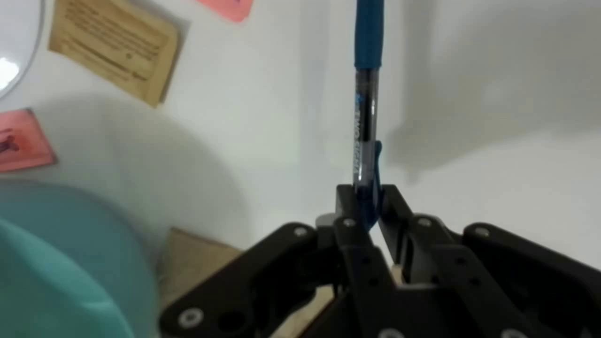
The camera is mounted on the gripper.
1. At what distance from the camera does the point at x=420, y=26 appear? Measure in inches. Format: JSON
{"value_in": 6.3}
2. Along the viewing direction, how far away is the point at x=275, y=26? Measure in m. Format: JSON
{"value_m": 0.167}
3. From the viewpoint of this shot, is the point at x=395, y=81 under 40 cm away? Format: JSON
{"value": true}
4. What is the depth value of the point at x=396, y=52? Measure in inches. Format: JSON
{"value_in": 6.6}
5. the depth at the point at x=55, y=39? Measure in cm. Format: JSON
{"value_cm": 17.8}
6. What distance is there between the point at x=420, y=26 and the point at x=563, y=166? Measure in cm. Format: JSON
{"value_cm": 10.8}
